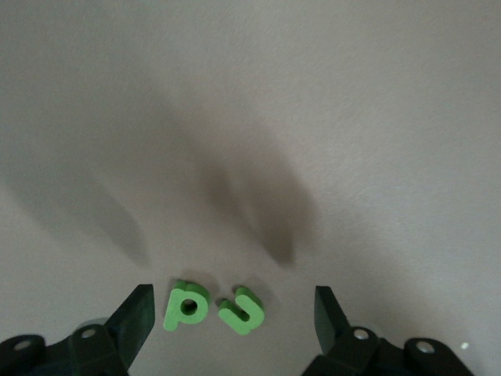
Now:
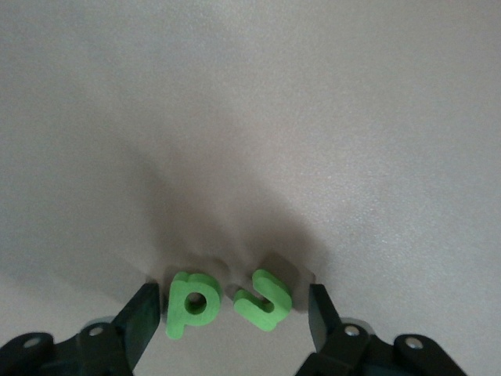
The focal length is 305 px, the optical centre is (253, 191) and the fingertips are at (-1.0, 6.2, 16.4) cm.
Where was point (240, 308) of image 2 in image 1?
[223, 315]
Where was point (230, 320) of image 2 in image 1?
[214, 323]
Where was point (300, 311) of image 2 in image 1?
[270, 322]
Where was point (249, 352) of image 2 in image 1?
[226, 348]
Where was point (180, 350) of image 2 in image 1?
[173, 338]
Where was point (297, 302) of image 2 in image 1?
[268, 315]
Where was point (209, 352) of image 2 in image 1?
[195, 343]
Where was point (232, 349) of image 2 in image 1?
[213, 344]
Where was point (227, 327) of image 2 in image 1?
[211, 327]
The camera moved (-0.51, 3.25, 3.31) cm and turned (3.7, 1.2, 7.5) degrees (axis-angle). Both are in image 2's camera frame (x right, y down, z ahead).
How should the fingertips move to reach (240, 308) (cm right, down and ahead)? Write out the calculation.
Match in image 1: (223, 315)
Lens distortion: small
Without the rotation = (223, 315) rotated by (-3.7, -1.2, -7.5) degrees = (234, 342)
Shift in y = 342 - 308 = 34 px
Pixels from centre = 342 - 191 = 151 px
Depth = (focal length * move down - pixels from centre * move ahead) / shift = (305 * 3.25 - 151 * 3.31) / 34 = (991.25 - 499.81) / 34 = 491.44 / 34 = 14.5 cm
Right of the camera = (x - centre x) * depth / focal length = (240 - 253) * 14.5 / 305 = -0.6 cm
Down from the camera = (y - centre y) * depth / focal length = (308 - 191) * 14.5 / 305 = 5.6 cm
From the fingertips = (right, down, depth) - fingertips = (-0.6, 5.6, 14.5) - (-1.0, 6.2, 16.4) = (0.4, -0.6, -1.9) cm
Would the fingertips close on that exact spot? yes
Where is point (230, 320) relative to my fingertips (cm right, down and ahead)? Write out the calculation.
Match in image 1: (214, 323)
Lens distortion: small
Without the rotation = (214, 323) rotated by (-3.7, -1.2, -7.5) degrees = (226, 352)
Shift in y = 352 - 320 = 32 px
Pixels from centre = 352 - 191 = 161 px
Depth = (focal length * move down - pixels from centre * move ahead) / shift = (305 * 3.25 - 161 * 3.31) / 32 = (991.25 - 532.91) / 32 = 458.34 / 32 = 14.3 cm
Right of the camera = (x - centre x) * depth / focal length = (230 - 253) * 14.3 / 305 = -1.1 cm
Down from the camera = (y - centre y) * depth / focal length = (320 - 191) * 14.3 / 305 = 6.0 cm
From the fingertips = (right, down, depth) - fingertips = (-1.1, 6.0, 14.3) - (-1.0, 6.2, 16.4) = (-0.1, -0.2, -2.1) cm
Would the fingertips close on that exact spot? yes
